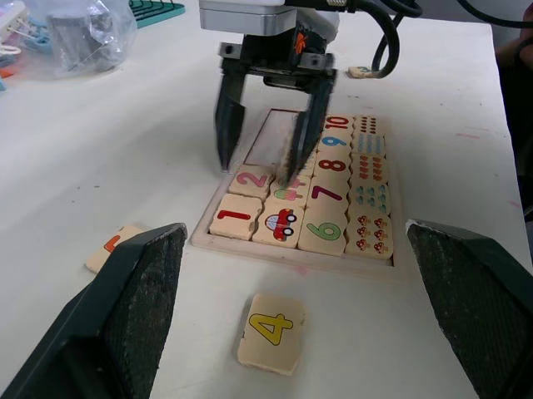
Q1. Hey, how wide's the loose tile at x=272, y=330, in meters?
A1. 0.027 meters

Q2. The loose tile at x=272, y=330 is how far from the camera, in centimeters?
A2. 15.5 centimeters

